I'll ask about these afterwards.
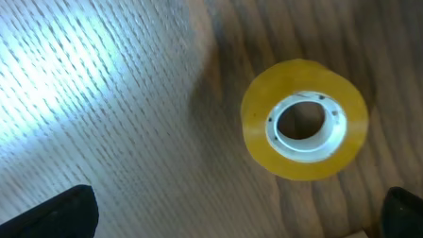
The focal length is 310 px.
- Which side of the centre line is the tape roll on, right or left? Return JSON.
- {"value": "right"}
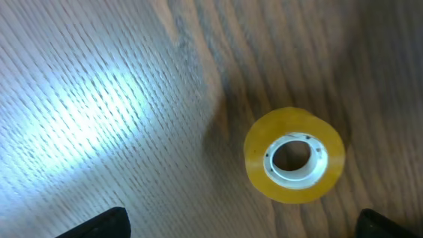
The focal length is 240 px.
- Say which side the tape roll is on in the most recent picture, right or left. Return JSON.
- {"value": "right"}
